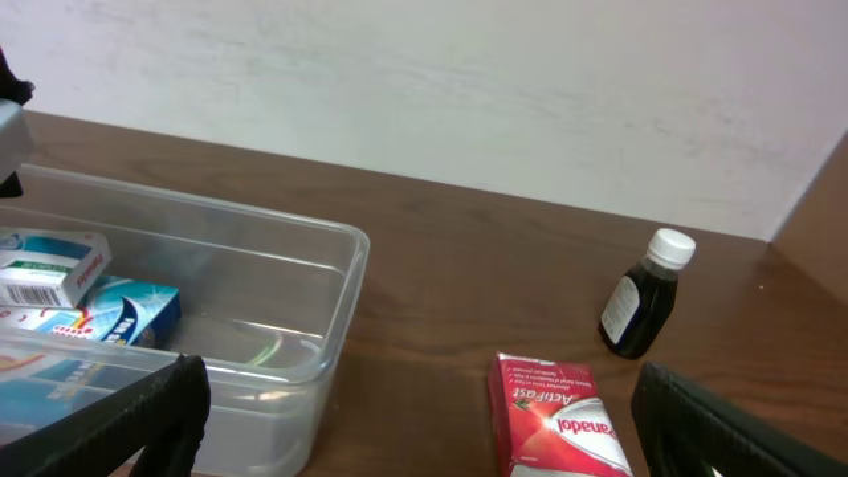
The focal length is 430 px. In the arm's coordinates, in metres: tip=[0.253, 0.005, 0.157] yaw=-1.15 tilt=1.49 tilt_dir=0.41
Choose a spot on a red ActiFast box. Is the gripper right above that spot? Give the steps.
Red ActiFast box: pixel (554, 432)
Spot straight below the gripper: below the image
Offset right in the image ≈ 0.096 m
Offset up in the image ≈ 0.096 m
Image right, in the arm's axes = (cos(yaw), sin(yaw)) = (cos(-1.15), sin(-1.15)) = (0.408, -0.913)
Image up, in the arm's axes = (-sin(yaw), cos(yaw)) = (0.913, 0.408)
Move = offset right * image right + offset up * image up = 0.096 * (0.408, -0.913) + 0.096 * (0.913, 0.408) = (0.127, -0.048) m
Goal = tip + move = (0.253, 0.005) + (0.127, -0.048) = (0.380, -0.043) m
Distance to move = sqrt(0.127^2 + (-0.048)^2) = 0.136 m
Lined up (within 0.02 m)? 0.136 >= 0.02, so no
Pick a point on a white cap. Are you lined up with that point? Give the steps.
White cap: pixel (672, 245)
Spot straight below the gripper: below the image
Offset right in the image ≈ 0.201 m
Offset up in the image ≈ 0.217 m
Image right, in the arm's axes = (cos(yaw), sin(yaw)) = (cos(-1.15), sin(-1.15)) = (0.408, -0.913)
Image up, in the arm's axes = (-sin(yaw), cos(yaw)) = (0.913, 0.408)
Move = offset right * image right + offset up * image up = 0.201 * (0.408, -0.913) + 0.217 * (0.913, 0.408) = (0.280, -0.095) m
Goal = tip + move = (0.253, 0.005) + (0.280, -0.095) = (0.533, -0.090) m
Distance to move = sqrt(0.280^2 + (-0.095)^2) = 0.296 m
Lined up (within 0.02 m)? 0.296 >= 0.02, so no
